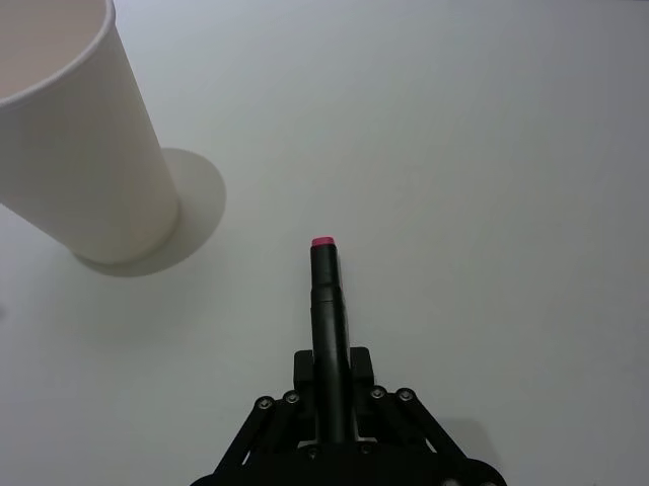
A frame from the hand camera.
Quick one: the pen located at [327, 305] or the spot at pixel [536, 319], which is farther out from the camera? Use a full sentence.
=> Of the two, the spot at pixel [536, 319] and the pen located at [327, 305], the farther is the spot at pixel [536, 319].
Find the real distance, not the image one, between the pen located at [327, 305] and the spot at pixel [527, 303]. Answer in inches. Use a full sentence.
=> The distance separating the pen located at [327, 305] and the spot at pixel [527, 303] is roughly 4.7 in.
the depth at the spot at pixel [162, 266], in inches? Use a full sentence.
=> Relative to the camera, the spot at pixel [162, 266] sits at a depth of 9.1 in.
Could you check if the spot at pixel [498, 338] is closer to the camera than 20 in? (yes/no)
=> yes
distance from the spot at pixel [628, 168] to the spot at pixel [501, 215], in inches? Use a full sentence.
=> The actual distance between the spot at pixel [628, 168] and the spot at pixel [501, 215] is close to 3.9 in.
Tell me which of the spot at pixel [542, 279] and the spot at pixel [628, 168] is more distant from the lens. Use a full sentence.
=> Between the spot at pixel [542, 279] and the spot at pixel [628, 168], the object deeper in the scene is the spot at pixel [628, 168].
How far from the camera would you say the spot at pixel [501, 215] is, in inches? Use a full sentence.
=> The spot at pixel [501, 215] appears at a camera distance of 9.7 in.
